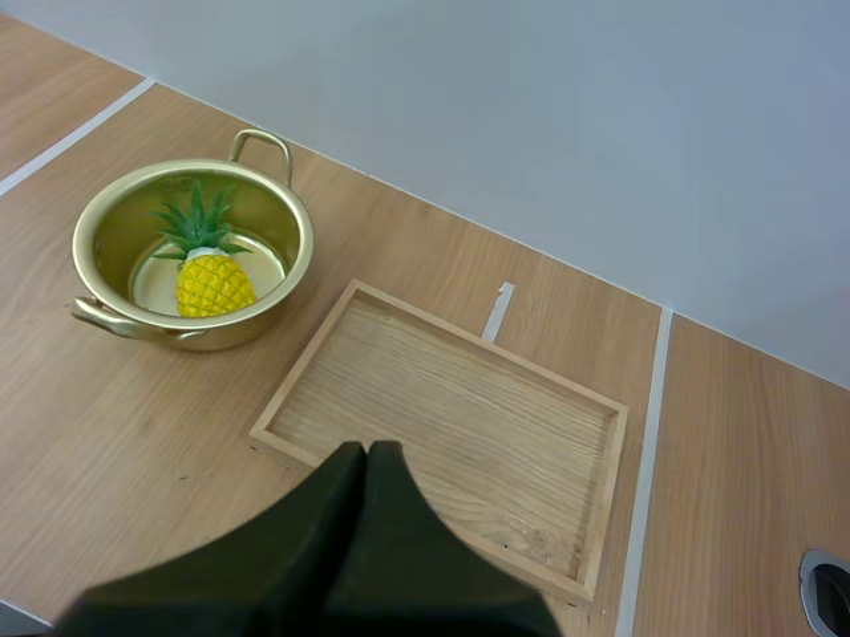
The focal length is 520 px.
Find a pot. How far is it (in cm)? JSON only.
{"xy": [130, 284], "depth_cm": 41.1}
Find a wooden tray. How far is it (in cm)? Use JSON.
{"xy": [511, 447], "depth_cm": 40.8}
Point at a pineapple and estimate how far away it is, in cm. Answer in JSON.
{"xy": [214, 285], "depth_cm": 37.5}
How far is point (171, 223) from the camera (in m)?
0.423
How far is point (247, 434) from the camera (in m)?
0.379
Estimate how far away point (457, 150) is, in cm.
48.1
